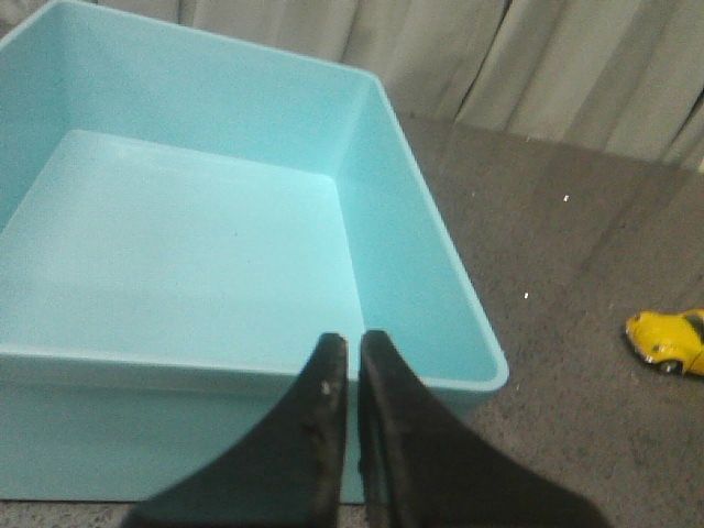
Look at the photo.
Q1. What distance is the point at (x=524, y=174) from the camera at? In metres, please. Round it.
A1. The point at (x=524, y=174) sits about 0.64 metres away.

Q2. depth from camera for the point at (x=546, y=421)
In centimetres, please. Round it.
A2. Depth: 34 centimetres.

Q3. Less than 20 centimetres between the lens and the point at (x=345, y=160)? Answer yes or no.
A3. no

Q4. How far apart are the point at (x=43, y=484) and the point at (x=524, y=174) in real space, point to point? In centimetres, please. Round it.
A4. Estimated: 56 centimetres.

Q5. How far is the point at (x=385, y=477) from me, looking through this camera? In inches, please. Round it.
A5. Roughly 3 inches from the viewpoint.

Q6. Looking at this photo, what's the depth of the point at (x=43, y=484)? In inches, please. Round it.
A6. 8 inches or so.

